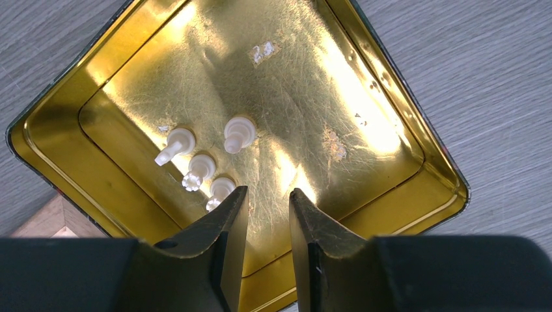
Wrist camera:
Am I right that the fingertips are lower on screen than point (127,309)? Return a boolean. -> false
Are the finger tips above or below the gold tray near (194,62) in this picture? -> below
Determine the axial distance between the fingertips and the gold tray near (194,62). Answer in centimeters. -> 7.1 cm
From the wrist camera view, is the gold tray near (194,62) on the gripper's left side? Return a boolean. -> true
